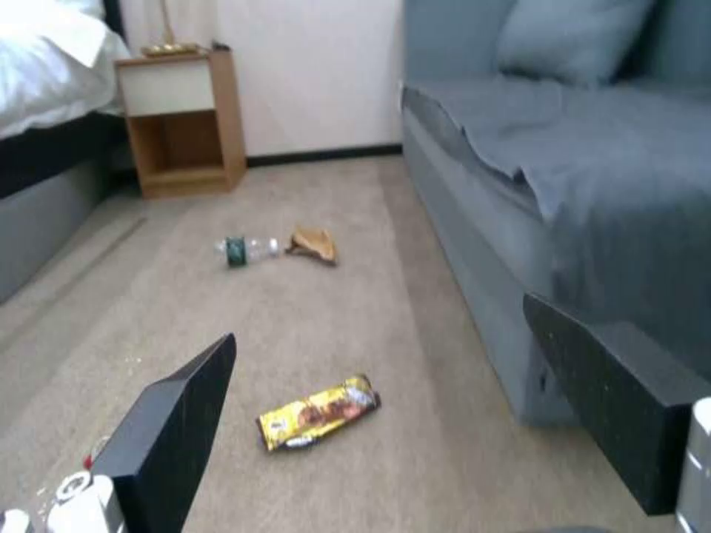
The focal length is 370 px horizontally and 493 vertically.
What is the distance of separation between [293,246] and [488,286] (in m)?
0.604

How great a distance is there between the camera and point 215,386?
0.110 m

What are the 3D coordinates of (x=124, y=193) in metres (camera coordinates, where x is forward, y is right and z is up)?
(1.665, -1.059, 0.237)

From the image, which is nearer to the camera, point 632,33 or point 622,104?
point 622,104

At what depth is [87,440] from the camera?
60.3cm

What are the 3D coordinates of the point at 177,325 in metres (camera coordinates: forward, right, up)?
(0.842, -0.410, -0.110)

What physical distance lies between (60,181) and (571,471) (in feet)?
5.198

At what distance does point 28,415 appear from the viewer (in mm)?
652

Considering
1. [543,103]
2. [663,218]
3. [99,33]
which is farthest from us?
[99,33]

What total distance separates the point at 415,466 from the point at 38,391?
718 mm

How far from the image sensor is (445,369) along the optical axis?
68.1cm

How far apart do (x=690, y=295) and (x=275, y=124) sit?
66.77 inches

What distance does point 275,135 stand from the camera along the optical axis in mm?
1838

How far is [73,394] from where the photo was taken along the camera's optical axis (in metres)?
0.689

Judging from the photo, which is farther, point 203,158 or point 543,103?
point 203,158

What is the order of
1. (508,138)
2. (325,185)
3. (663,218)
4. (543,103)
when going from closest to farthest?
(663,218) → (508,138) → (543,103) → (325,185)

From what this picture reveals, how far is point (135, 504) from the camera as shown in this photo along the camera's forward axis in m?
0.071

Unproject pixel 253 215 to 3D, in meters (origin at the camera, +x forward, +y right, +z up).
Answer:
(1.356, -0.375, 0.132)

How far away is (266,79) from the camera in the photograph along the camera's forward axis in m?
1.754

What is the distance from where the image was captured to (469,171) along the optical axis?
0.650 m

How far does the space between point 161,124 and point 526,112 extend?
160.7 centimetres

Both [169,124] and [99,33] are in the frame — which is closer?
[99,33]

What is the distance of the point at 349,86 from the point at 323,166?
319 mm
